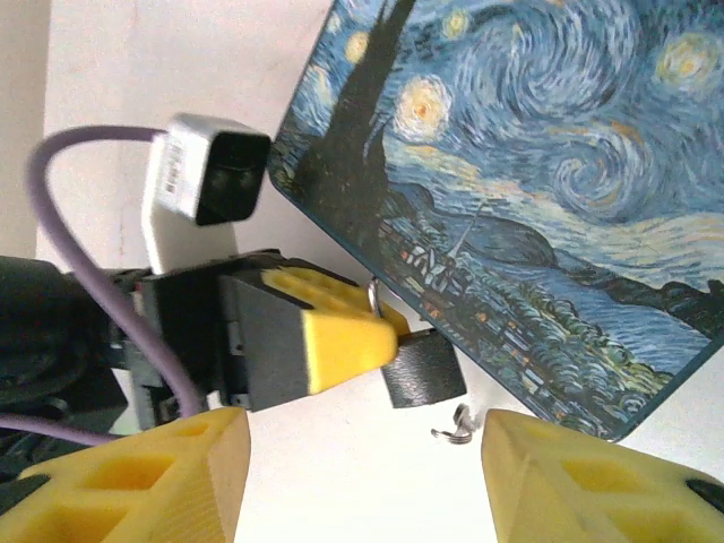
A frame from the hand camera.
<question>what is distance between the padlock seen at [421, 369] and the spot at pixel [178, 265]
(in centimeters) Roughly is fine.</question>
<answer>about 11 centimeters</answer>
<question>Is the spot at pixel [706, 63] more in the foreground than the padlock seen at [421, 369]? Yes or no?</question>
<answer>yes</answer>
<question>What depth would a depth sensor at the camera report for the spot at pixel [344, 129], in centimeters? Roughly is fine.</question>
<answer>about 18 centimeters</answer>
